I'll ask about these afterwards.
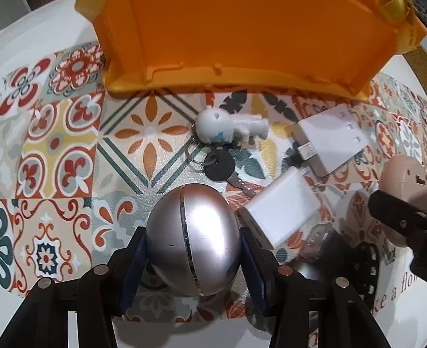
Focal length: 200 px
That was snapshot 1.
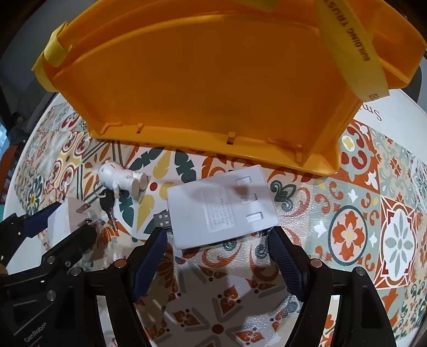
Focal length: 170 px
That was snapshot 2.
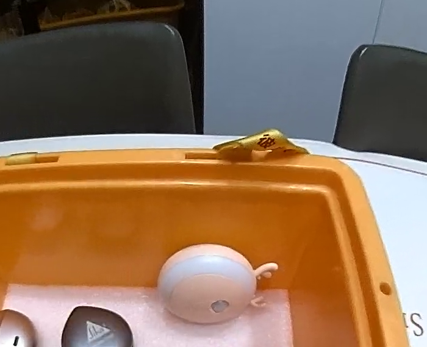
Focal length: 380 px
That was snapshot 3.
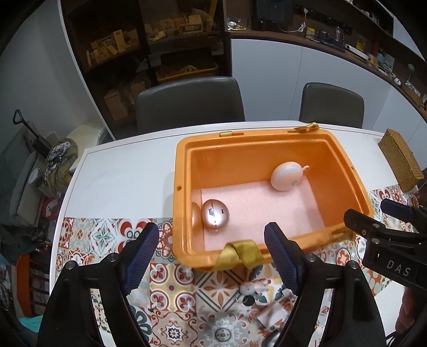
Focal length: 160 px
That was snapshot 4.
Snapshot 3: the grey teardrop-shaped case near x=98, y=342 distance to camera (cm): 24.0
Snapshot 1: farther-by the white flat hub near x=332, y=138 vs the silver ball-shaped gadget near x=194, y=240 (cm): 6.0
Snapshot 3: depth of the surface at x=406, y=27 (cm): 76.9
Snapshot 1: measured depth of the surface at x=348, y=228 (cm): 14.7
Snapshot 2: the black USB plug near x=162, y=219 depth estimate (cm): 11.7
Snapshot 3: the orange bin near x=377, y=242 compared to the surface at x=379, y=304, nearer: surface at x=379, y=304
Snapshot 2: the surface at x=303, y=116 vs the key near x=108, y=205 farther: key near x=108, y=205
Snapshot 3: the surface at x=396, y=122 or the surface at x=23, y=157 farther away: surface at x=396, y=122
